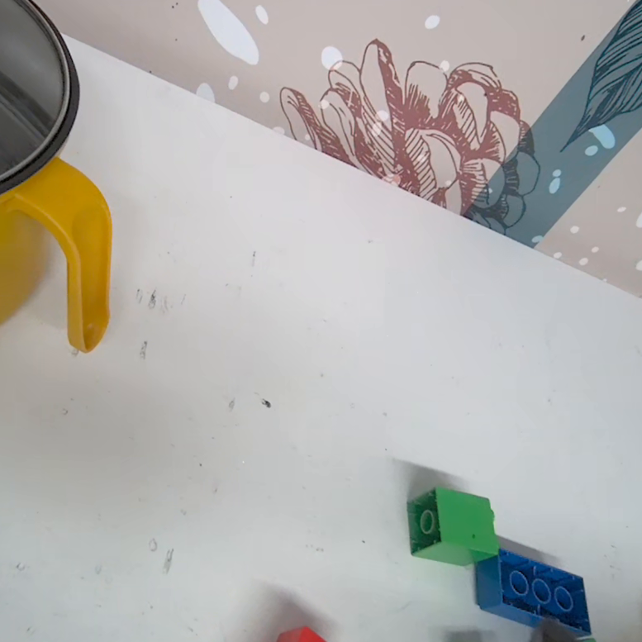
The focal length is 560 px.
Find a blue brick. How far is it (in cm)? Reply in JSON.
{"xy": [530, 592], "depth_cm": 33.1}
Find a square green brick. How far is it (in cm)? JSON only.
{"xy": [448, 516], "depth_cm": 32.4}
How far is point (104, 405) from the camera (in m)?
0.320
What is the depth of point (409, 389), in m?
0.406
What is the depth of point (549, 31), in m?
0.443
